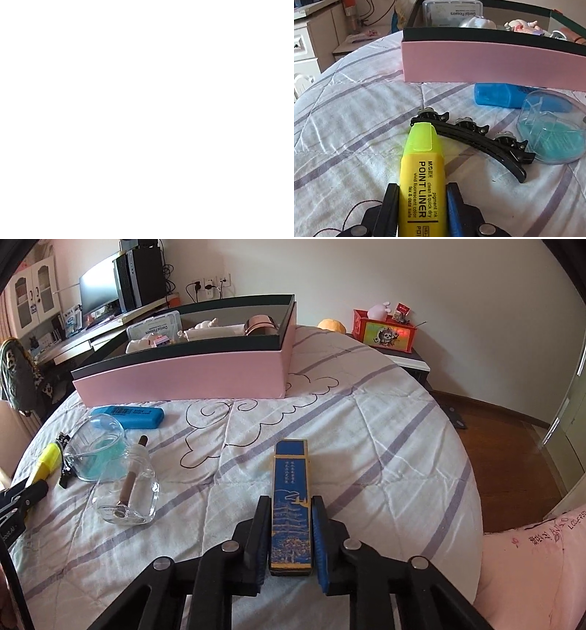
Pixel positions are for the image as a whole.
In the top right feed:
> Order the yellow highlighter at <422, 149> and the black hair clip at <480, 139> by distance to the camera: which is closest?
yellow highlighter
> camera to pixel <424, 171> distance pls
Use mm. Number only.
110
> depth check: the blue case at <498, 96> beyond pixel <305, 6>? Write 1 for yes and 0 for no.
0
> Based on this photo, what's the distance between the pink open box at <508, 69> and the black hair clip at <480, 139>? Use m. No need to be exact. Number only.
0.10
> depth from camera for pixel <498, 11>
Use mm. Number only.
377
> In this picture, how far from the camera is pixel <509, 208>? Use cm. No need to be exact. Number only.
11
